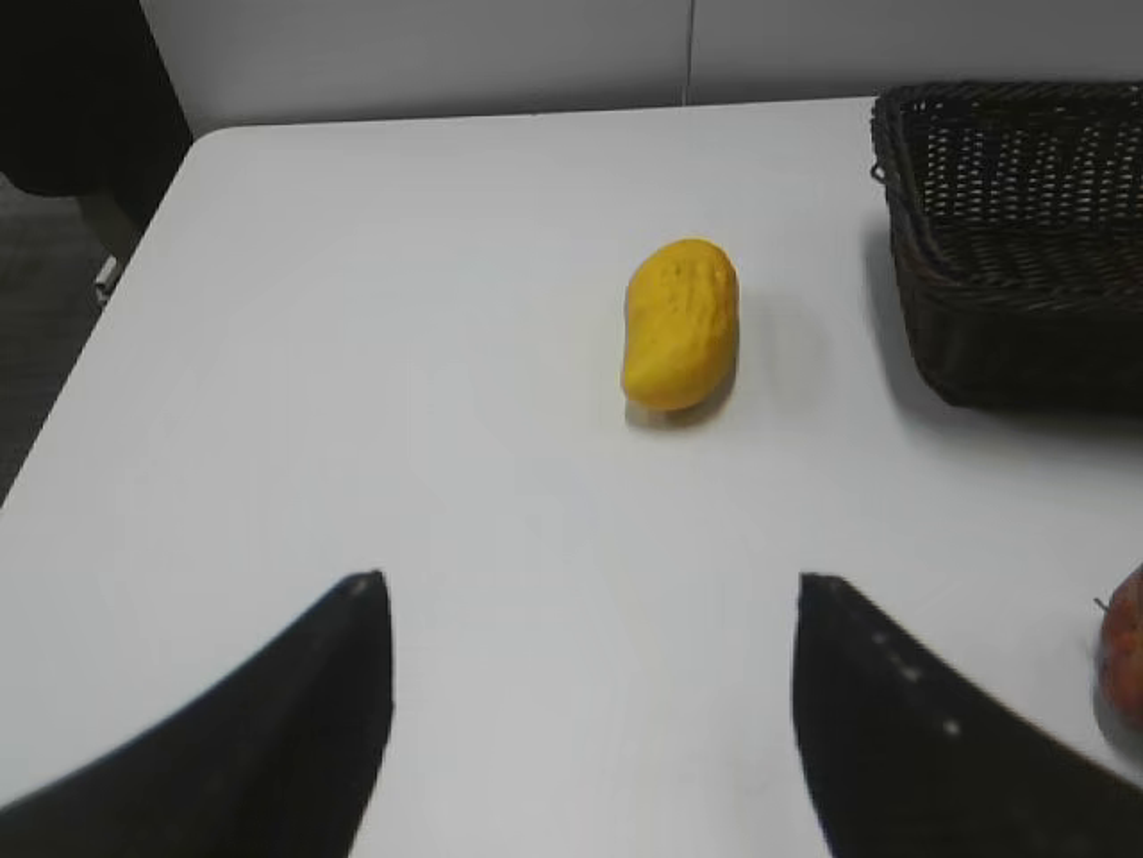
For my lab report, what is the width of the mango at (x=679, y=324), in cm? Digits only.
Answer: 5.8
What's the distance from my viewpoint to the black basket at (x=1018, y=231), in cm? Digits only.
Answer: 53.6
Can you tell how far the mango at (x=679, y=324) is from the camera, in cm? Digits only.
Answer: 44.2
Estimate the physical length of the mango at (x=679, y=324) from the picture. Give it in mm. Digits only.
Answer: 100
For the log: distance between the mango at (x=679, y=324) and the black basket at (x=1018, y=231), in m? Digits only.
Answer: 0.245
